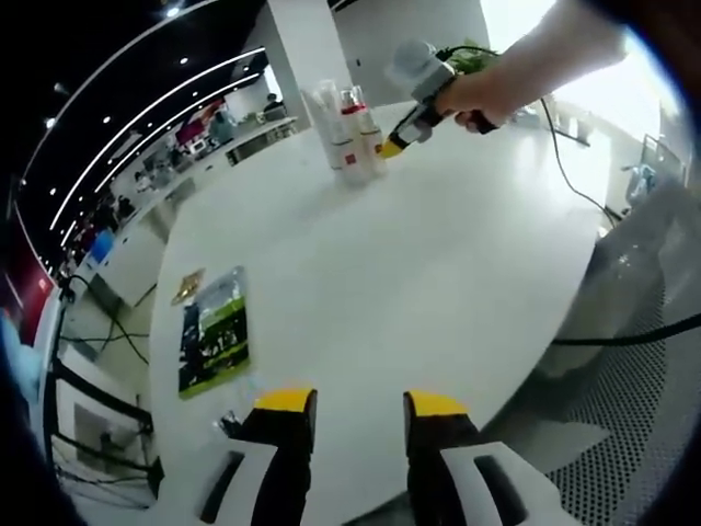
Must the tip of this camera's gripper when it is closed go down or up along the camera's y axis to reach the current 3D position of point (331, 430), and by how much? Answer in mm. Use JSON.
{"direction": "down", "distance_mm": 53}

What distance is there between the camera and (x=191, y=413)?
16.5 cm

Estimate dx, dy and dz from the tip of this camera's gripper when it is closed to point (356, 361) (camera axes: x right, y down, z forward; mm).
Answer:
(-2, 8, 50)

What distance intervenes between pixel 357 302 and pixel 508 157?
0.434m

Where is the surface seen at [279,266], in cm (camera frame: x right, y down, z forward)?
(-9.9, -2.3, 26.8)

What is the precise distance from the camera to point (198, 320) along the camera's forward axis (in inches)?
9.62

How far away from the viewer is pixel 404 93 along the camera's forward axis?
7.069 ft

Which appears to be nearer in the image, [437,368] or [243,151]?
[437,368]

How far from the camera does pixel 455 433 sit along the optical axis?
0.066 metres

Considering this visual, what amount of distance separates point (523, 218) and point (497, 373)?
20.2 centimetres

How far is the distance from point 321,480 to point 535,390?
166 mm

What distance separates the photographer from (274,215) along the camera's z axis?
36.3 centimetres

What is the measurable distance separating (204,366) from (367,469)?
0.638 ft

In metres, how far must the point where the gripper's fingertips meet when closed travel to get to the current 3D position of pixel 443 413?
0.057

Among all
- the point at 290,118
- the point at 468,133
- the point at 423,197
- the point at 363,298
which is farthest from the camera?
the point at 290,118

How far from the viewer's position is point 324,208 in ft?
1.087

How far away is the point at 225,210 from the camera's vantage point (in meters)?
0.459

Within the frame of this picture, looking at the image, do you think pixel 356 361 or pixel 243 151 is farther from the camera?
pixel 243 151

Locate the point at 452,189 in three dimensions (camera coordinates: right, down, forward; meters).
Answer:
(0.132, -0.140, 0.296)

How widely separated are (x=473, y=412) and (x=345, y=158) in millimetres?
347

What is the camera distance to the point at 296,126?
2.256 m

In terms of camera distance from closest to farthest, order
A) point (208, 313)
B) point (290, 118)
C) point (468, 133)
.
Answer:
point (208, 313), point (468, 133), point (290, 118)

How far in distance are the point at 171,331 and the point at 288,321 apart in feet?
0.699

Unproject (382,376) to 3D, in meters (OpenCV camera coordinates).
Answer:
(0.015, 0.067, 0.162)

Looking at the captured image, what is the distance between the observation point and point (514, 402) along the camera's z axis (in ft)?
0.400

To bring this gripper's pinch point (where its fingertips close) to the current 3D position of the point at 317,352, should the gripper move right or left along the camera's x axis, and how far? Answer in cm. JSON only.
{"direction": "left", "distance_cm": 3.5}

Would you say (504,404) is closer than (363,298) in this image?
Yes
